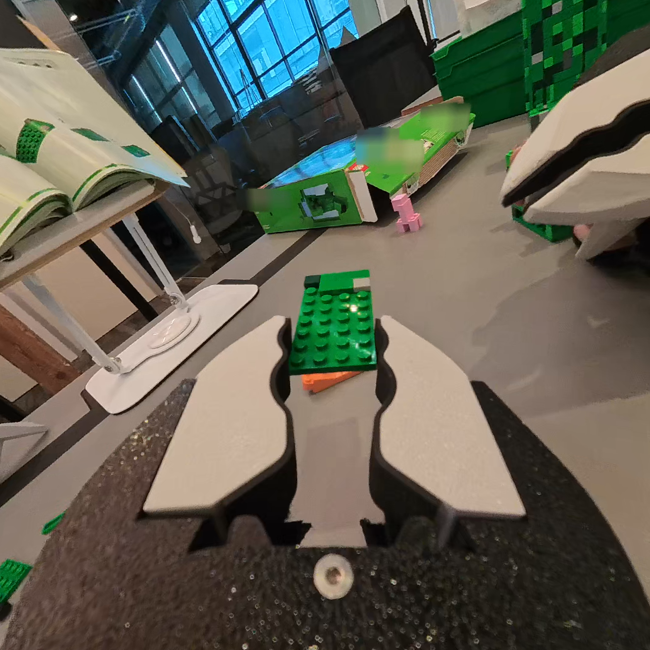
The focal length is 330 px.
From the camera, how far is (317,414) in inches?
8.85

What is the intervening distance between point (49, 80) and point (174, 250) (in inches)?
153.55

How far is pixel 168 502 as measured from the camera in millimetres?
62

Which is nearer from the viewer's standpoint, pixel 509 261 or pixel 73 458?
pixel 509 261

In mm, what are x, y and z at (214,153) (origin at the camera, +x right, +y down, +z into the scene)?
(-1326, -2037, 4183)

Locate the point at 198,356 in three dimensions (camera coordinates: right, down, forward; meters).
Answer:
(-0.141, 0.037, 0.376)

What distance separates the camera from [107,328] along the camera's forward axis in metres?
3.439

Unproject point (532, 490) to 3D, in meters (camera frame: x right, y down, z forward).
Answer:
(0.041, 0.033, 0.063)

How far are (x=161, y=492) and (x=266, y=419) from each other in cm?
2.6

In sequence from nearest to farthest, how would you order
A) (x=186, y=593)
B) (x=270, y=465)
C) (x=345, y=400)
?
(x=186, y=593) → (x=270, y=465) → (x=345, y=400)

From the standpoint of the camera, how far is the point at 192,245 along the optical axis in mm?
3869

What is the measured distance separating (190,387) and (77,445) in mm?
338

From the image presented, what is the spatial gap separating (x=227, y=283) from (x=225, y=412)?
1.571ft

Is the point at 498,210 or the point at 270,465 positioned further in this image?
the point at 498,210

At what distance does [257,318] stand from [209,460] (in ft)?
1.059

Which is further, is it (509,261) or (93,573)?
(509,261)

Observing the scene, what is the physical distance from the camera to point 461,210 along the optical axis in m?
0.380

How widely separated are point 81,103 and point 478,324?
1.593 ft

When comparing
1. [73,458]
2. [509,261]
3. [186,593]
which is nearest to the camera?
[186,593]

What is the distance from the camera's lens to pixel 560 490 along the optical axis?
63 mm

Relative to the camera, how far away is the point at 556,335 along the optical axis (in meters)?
0.192

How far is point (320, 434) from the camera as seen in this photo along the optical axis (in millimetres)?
209

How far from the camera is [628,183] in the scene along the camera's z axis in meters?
0.116
